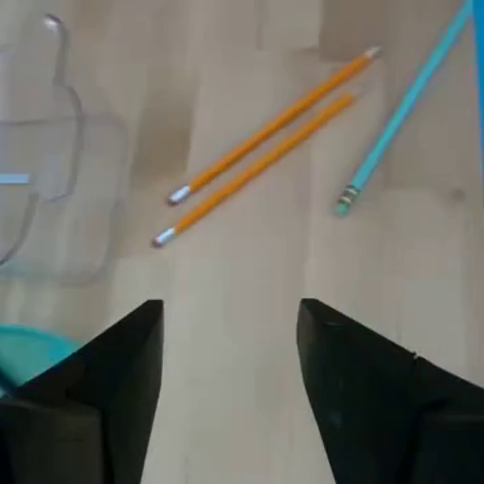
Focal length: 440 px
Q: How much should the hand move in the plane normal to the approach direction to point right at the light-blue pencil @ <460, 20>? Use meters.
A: 0.173 m to the right; 0.101 m up.
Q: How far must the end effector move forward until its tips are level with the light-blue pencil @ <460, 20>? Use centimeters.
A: 23.7 cm.
